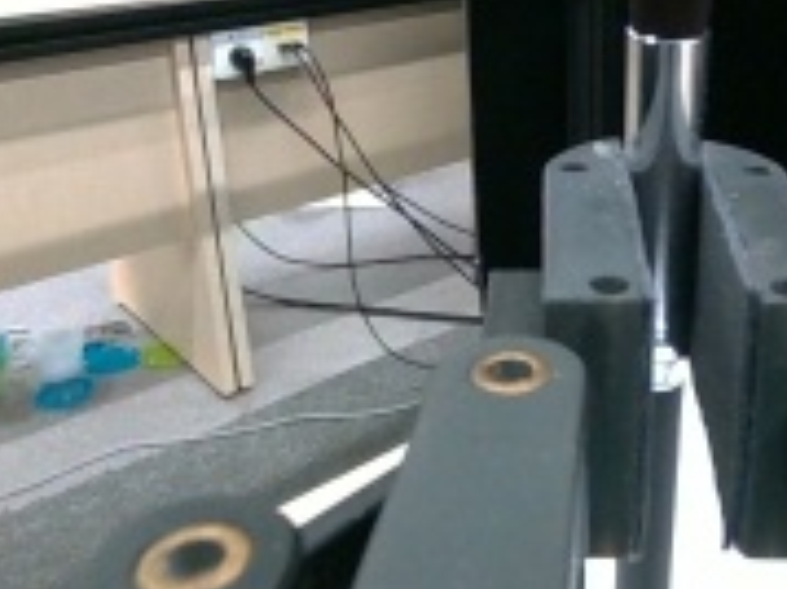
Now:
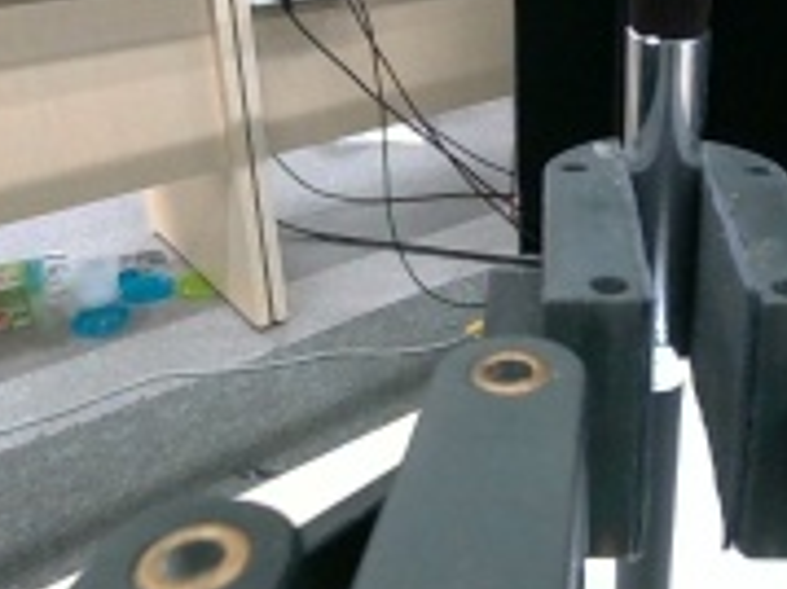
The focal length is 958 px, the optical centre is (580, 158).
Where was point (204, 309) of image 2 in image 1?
[169, 379]
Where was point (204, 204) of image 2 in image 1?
[168, 274]
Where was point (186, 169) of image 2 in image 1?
[151, 239]
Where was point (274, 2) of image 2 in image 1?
[237, 75]
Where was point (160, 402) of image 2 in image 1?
[126, 473]
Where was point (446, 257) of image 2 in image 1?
[410, 318]
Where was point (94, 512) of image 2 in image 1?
[60, 586]
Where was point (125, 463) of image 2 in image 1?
[91, 536]
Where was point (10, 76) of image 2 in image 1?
out of view
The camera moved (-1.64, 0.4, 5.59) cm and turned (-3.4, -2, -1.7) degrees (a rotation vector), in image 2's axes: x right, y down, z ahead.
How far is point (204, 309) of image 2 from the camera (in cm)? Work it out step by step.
Same point in image 1: (169, 379)
Lens distortion: small
Without the rotation = (169, 379) rotated by (3.4, 2, 1.7) degrees = (207, 306)
Parallax in x = 207 − 204 = 3 px, too small to triangulate
Estimated depth ≈ 179.3 cm
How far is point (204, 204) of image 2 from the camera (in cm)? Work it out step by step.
Same point in image 1: (168, 274)
Lens distortion: small
Without the rotation = (168, 274) rotated by (3.4, 2, 1.7) degrees = (207, 204)
Parallax in x = 207 − 204 = 3 px, too small to triangulate
Estimated depth ≈ 174.8 cm
